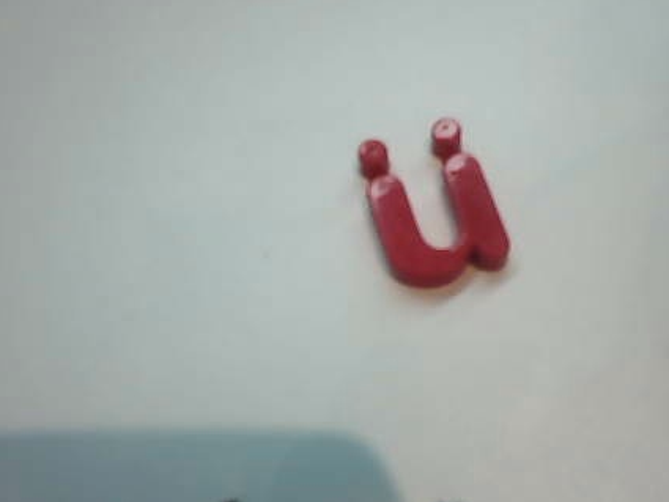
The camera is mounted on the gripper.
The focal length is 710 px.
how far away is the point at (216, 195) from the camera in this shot 0.134 m
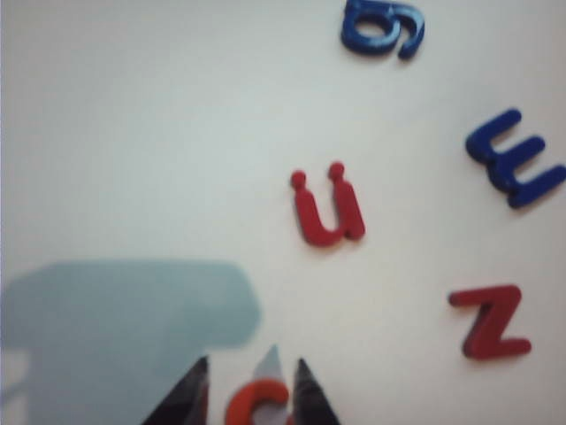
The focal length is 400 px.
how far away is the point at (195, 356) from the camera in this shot 0.130 m
